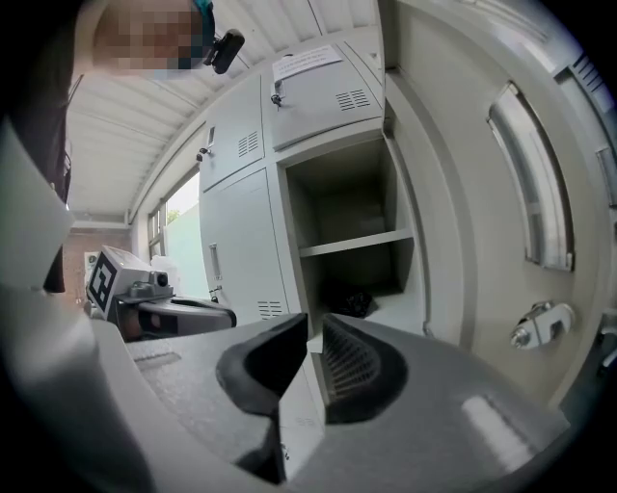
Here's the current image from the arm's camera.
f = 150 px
[request] Which is nearer in depth, the point at [358, 220] or the point at [220, 198]?
[reply] The point at [220, 198]
[request] Tell me the distance from the viewpoint to the point at [417, 295]. (in inches) A rough figure will do. Say it as you would aloud.
[reply] Twelve inches
[request] What is the depth value of the point at [221, 158] in inches? A rough figure will do. Say it as you would aloud.
[reply] Fifteen inches
[request] Of the point at [354, 181] and the point at [240, 202], which has the smaller depth?
[reply] The point at [240, 202]
[request] What distance separates the point at [253, 321] from the camera in inches? A rough figure will do. Say it as you would aloud.
[reply] Fourteen inches
